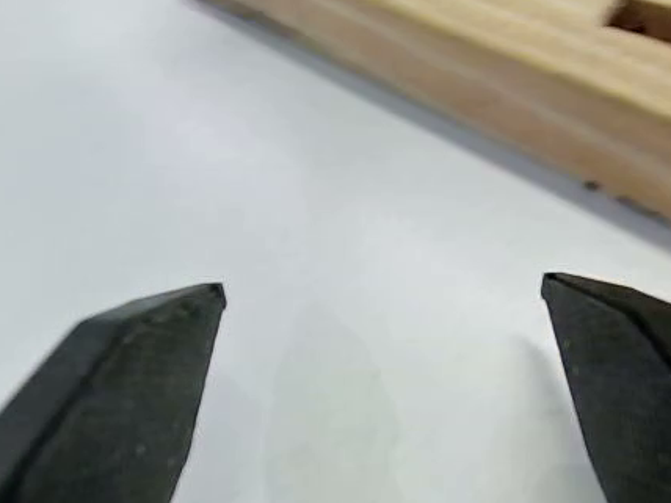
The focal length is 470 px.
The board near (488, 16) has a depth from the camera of 0.138 m.
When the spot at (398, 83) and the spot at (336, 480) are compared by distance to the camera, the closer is the spot at (336, 480).
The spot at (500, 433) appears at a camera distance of 0.104 m.
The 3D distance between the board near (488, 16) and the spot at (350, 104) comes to 0.051 m.
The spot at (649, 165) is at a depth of 0.121 m.
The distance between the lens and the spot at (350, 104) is 0.169 m.
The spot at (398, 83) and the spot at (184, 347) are 0.122 m apart.
